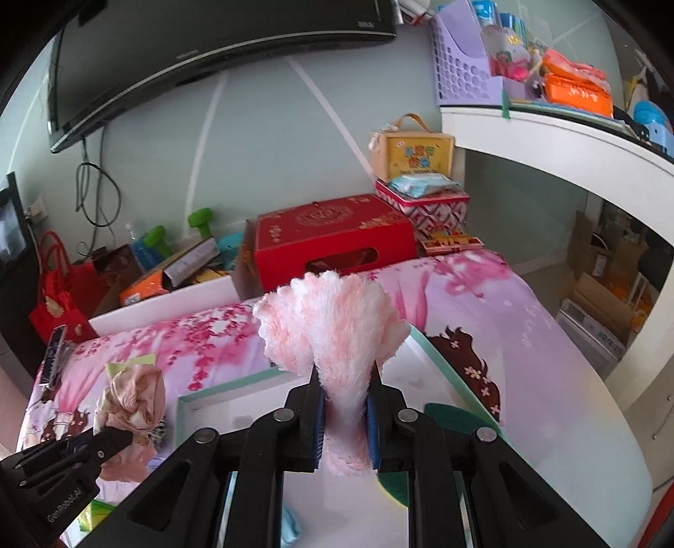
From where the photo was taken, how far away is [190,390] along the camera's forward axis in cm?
28.8

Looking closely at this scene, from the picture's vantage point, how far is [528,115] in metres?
0.30

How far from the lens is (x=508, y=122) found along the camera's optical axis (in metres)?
0.36

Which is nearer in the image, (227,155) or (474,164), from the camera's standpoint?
(227,155)

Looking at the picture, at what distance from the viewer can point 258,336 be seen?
0.36m

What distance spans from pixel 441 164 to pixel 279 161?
440 millimetres

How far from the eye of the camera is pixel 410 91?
21.67 inches

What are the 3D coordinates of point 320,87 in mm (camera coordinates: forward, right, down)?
(510, -54, -549)

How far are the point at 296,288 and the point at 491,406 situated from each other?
0.771 feet

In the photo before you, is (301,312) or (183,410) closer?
(301,312)

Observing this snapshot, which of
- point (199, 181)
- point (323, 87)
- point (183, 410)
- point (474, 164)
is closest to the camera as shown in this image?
point (183, 410)

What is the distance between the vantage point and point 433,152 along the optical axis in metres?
0.58

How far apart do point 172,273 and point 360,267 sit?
0.38m

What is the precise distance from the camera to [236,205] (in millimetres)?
650

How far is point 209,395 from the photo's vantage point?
259mm

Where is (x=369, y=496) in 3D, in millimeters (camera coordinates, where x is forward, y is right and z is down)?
(176, 24, 173)

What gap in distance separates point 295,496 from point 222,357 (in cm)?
21.8

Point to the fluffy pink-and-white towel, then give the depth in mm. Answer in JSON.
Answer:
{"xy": [332, 321], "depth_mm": 101}
